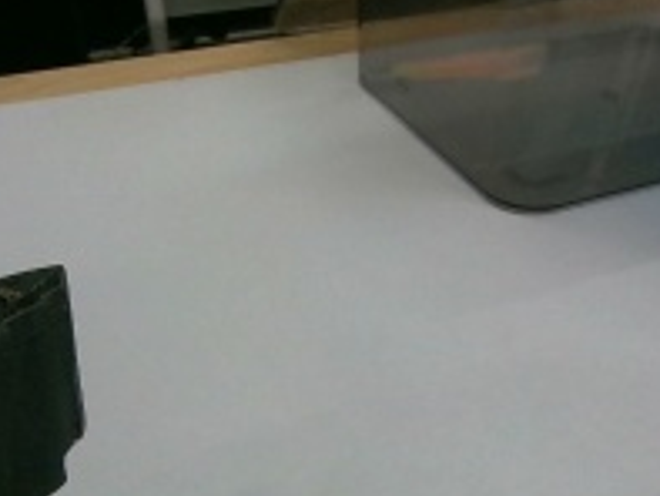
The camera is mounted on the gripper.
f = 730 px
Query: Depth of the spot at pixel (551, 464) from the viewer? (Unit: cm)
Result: 19 centimeters
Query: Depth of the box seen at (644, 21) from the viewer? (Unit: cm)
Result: 25 centimeters
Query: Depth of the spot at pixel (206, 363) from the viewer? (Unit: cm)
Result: 22 centimeters
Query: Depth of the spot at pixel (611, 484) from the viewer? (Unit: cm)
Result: 18 centimeters
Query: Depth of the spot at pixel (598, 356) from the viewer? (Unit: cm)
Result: 22 centimeters
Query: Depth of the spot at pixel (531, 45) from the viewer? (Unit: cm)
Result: 25 centimeters
